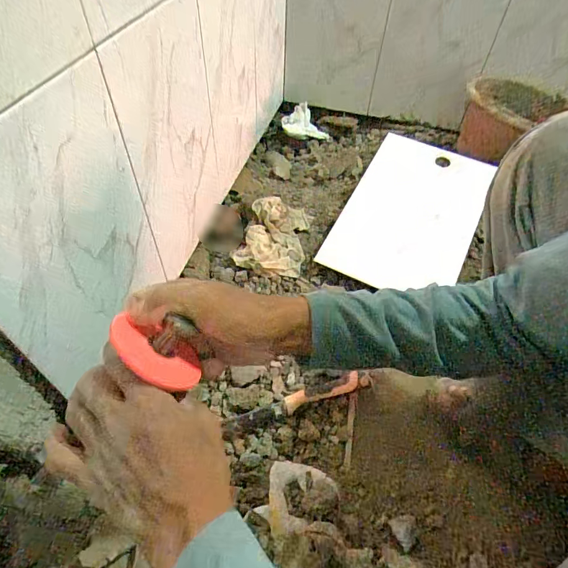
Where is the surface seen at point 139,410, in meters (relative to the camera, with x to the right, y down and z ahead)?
(-0.096, 0.084, 0.268)

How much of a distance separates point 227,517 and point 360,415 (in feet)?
1.301

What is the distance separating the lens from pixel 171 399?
0.286 m

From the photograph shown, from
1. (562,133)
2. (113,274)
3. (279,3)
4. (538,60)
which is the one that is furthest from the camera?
(538,60)

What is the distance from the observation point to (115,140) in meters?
0.482

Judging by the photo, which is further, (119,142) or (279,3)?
(279,3)

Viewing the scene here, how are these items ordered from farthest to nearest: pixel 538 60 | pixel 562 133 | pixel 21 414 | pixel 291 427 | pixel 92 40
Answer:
pixel 538 60 → pixel 291 427 → pixel 21 414 → pixel 92 40 → pixel 562 133

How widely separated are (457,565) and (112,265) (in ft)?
1.917

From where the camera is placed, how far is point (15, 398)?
17.07 inches

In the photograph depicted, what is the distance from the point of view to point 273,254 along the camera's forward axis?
78.1cm

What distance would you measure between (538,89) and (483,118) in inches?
6.17

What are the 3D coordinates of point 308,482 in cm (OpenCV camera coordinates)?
(3.3, 26.4, 53.6)

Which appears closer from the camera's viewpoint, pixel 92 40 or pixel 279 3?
pixel 92 40

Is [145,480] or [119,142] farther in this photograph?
[119,142]

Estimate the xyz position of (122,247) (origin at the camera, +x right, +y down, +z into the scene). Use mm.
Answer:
(-216, -49, 538)

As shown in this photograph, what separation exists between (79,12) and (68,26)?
2.4 centimetres

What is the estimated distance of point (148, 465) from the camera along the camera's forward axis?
0.257 meters

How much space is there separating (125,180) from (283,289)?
34.9 cm

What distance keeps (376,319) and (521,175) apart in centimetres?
20.3

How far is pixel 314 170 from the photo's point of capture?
39.59 inches

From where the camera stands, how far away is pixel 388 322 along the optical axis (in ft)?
1.154

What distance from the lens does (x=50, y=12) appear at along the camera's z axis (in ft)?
1.302

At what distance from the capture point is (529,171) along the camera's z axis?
38.1cm
